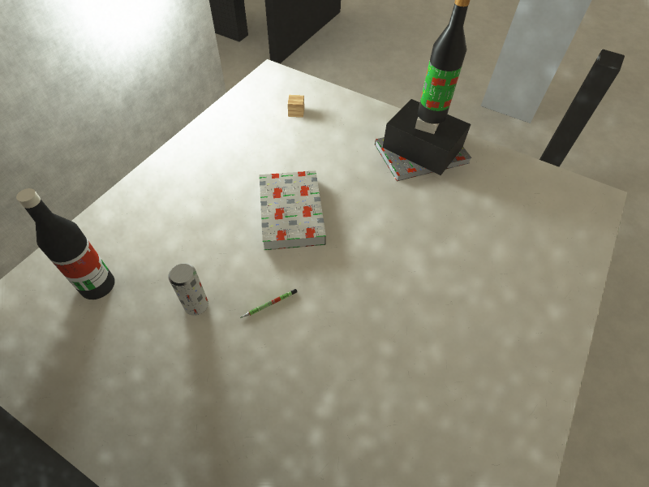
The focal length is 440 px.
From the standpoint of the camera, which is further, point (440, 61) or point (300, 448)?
point (440, 61)

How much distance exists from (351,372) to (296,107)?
81.2cm

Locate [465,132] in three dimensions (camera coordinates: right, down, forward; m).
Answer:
(0.377, -0.296, 1.165)

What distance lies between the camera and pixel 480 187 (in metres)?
1.184

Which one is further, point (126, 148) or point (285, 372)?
point (126, 148)

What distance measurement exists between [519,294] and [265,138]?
2.639ft

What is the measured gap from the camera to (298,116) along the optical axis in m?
1.339

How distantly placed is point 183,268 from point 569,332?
82.2 centimetres

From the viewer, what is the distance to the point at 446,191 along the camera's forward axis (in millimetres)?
1172

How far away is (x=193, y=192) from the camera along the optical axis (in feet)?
3.780

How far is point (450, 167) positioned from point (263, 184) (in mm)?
527

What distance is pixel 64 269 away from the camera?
2.819 feet

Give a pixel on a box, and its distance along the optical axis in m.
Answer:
(423, 142), 1.137 m

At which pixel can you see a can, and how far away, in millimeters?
(188,288), 853 millimeters

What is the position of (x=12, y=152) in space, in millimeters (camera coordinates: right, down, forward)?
(-807, -236, 1126)

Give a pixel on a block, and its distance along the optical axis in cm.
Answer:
(296, 105), 130.8 cm

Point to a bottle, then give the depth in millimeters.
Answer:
[444,67], 997 millimeters

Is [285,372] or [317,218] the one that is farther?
[317,218]

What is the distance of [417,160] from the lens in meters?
1.191

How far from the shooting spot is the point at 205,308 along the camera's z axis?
944 millimetres

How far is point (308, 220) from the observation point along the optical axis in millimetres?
1060
